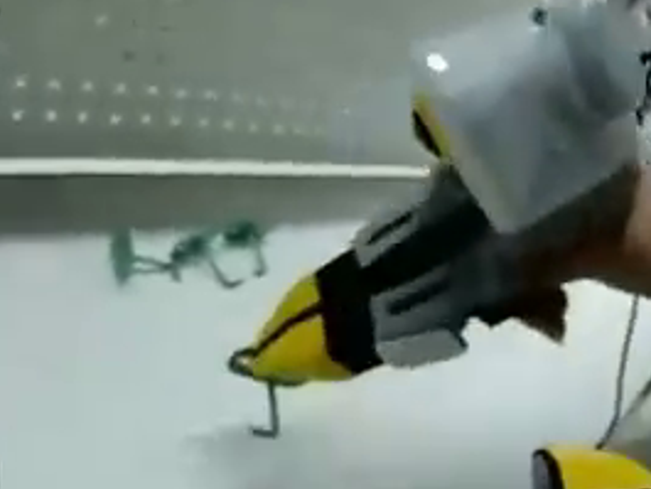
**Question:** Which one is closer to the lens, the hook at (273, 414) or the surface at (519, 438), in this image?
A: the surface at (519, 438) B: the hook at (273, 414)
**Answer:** B

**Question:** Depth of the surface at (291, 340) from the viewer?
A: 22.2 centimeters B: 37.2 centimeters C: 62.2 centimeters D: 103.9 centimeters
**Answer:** A

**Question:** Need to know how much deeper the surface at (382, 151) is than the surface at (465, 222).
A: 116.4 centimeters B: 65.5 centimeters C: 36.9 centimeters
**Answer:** C

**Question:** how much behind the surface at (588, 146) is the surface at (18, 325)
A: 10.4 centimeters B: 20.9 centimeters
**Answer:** A

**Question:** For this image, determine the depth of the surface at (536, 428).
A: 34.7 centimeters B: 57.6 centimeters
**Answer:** A

